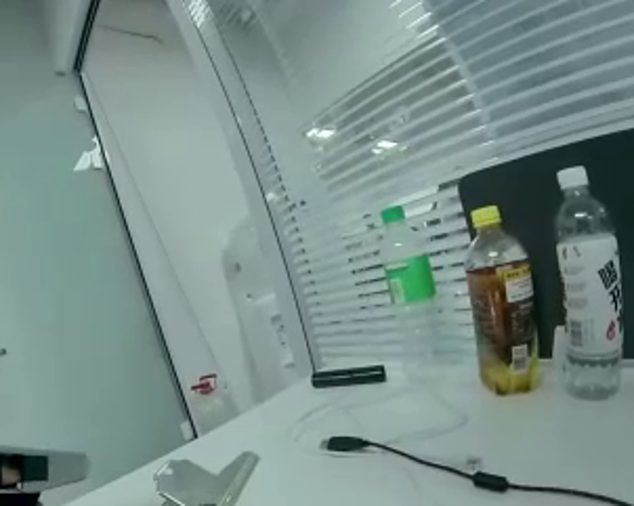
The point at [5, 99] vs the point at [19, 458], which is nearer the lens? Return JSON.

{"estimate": "point at [19, 458]"}

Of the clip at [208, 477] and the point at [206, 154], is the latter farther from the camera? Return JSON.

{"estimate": true}

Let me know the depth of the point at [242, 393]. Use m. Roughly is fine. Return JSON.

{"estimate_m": 1.87}

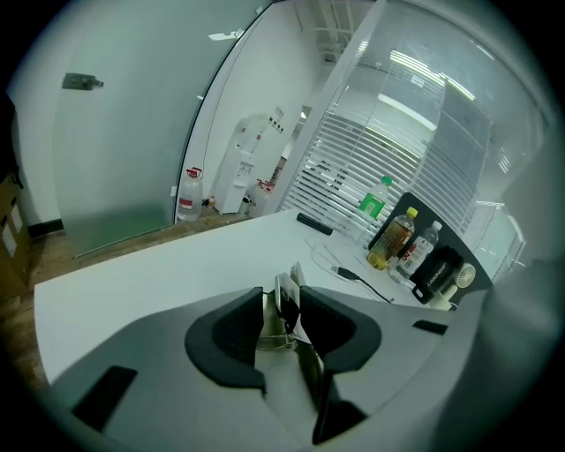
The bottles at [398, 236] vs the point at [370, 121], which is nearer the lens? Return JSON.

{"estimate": "bottles at [398, 236]"}

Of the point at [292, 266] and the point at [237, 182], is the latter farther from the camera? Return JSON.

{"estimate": true}

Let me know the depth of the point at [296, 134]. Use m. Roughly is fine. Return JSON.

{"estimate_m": 2.52}

